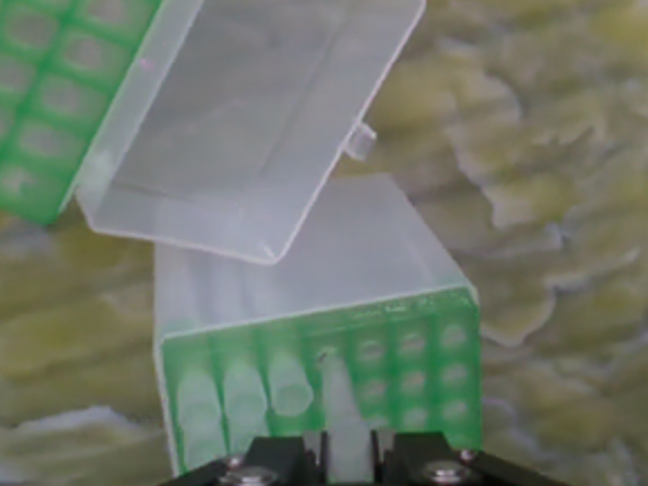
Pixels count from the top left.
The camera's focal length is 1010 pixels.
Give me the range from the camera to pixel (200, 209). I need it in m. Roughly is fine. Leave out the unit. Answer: 0.43
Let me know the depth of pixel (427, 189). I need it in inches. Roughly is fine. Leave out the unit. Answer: 21
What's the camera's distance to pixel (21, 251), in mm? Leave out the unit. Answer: 495
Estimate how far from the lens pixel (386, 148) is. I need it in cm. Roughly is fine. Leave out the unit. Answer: 51
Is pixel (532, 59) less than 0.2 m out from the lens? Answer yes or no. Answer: No.
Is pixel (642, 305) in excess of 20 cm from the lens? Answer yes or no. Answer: Yes.
